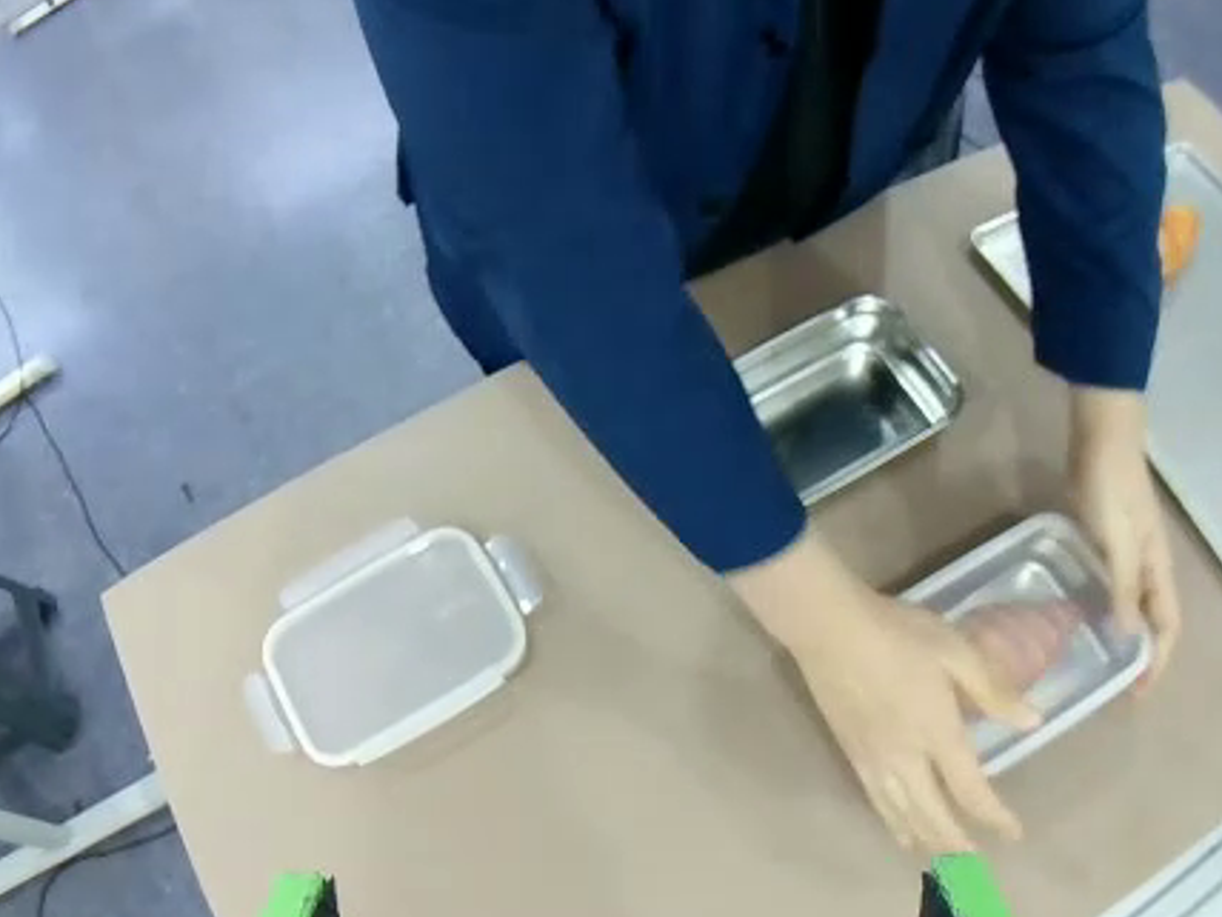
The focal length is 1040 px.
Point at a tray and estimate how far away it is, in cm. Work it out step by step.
Location: (846, 389)
Edges: (813, 317), (889, 457)
Span in pixels = √((889 − 813)² + (457 − 317)²) = 159 px
Actual span ≈ 12.5 cm
Distance = focal length × actual span ÷ span in pixels = 1040 × 12.5 ÷ 159 = 81.8 cm
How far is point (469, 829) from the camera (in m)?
0.71
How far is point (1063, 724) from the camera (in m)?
0.64
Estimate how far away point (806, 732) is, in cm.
71.7
